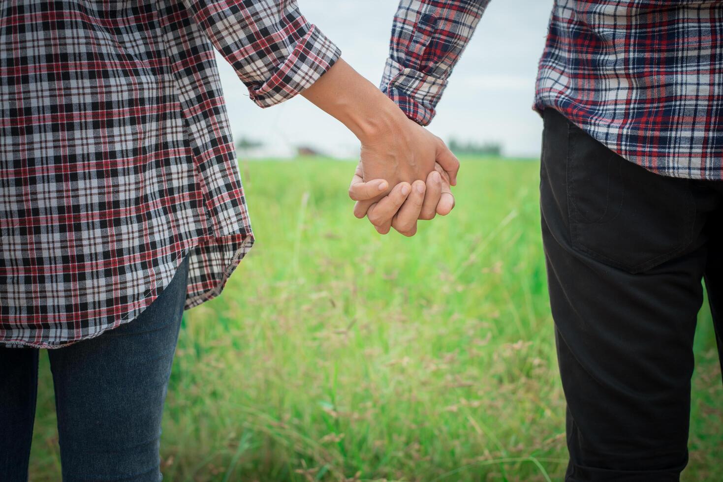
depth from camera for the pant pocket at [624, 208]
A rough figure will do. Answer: 81 centimetres
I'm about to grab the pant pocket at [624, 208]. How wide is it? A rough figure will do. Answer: 16 centimetres
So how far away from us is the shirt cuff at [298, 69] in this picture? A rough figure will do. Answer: 76 centimetres
